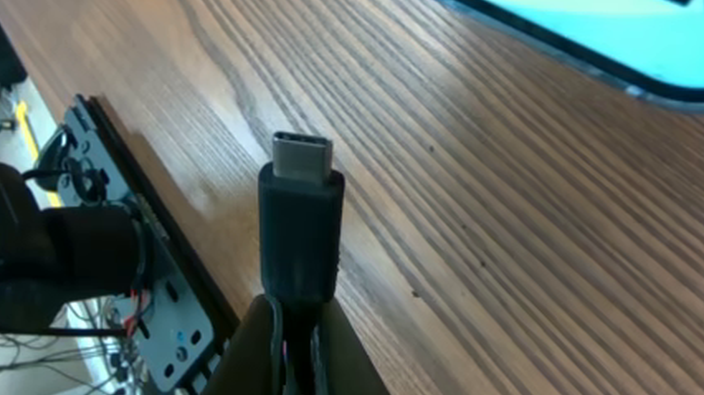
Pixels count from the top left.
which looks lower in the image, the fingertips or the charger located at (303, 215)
the fingertips
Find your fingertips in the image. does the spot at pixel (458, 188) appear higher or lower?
higher
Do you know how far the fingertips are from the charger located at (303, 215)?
0.9 inches
